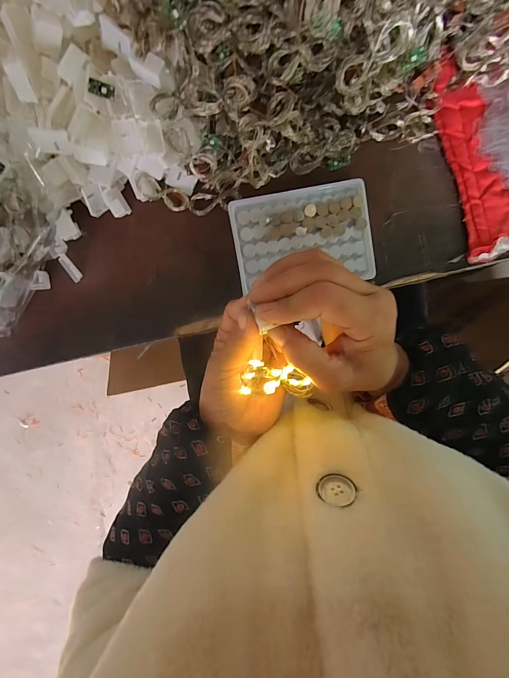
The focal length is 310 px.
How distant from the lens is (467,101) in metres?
0.29

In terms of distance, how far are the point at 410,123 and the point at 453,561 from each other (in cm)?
34.5

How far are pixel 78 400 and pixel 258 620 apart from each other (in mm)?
1111

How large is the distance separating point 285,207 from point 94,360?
98.0cm

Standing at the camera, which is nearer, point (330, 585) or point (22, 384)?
point (330, 585)

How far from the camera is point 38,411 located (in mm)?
1079

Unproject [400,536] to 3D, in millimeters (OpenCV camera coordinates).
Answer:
(75, 102, 158)

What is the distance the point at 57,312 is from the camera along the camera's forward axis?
321 mm

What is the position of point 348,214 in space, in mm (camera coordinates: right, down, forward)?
(89, -118, 289)

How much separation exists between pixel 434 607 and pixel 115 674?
15.4cm

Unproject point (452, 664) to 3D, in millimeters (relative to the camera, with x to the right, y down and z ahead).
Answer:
(83, 136, 128)

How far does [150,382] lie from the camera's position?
784mm

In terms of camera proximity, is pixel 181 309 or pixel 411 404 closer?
pixel 411 404

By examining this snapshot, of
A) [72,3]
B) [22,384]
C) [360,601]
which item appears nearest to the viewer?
[360,601]

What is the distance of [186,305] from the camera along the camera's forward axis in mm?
316

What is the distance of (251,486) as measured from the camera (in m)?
0.21

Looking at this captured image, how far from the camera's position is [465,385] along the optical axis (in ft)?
0.78

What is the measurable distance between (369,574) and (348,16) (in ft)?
1.12

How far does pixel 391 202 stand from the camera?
30.6 cm

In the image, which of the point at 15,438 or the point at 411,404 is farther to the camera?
the point at 15,438

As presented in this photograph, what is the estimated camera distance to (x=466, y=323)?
71.2cm

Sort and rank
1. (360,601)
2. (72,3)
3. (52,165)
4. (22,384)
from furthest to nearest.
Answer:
(22,384) > (52,165) > (72,3) > (360,601)

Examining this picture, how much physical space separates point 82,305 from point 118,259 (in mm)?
62
